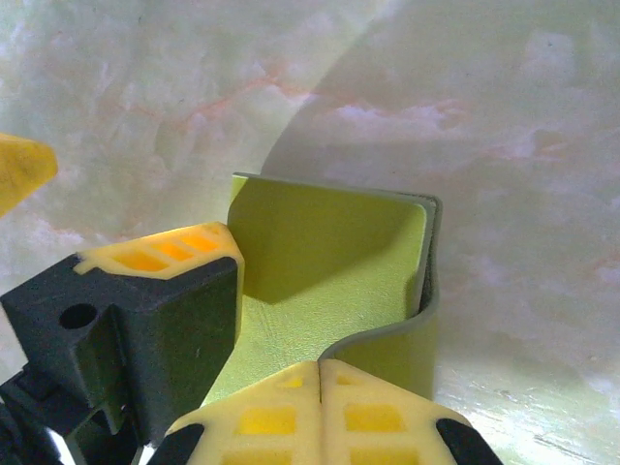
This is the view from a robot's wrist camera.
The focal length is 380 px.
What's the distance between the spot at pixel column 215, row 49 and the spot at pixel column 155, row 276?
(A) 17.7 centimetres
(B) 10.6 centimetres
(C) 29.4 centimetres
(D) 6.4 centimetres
(B) 10.6 centimetres
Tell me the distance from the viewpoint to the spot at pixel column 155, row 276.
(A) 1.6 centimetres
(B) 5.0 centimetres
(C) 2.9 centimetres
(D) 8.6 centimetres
(D) 8.6 centimetres
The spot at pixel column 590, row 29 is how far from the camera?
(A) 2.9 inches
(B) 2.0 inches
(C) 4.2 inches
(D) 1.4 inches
(C) 4.2 inches
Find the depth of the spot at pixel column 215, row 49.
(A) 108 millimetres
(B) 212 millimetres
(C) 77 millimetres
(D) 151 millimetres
(D) 151 millimetres
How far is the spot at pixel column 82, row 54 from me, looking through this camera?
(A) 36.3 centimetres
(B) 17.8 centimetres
(B) 17.8 centimetres
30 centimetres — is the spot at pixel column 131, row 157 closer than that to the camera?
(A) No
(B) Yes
(B) Yes
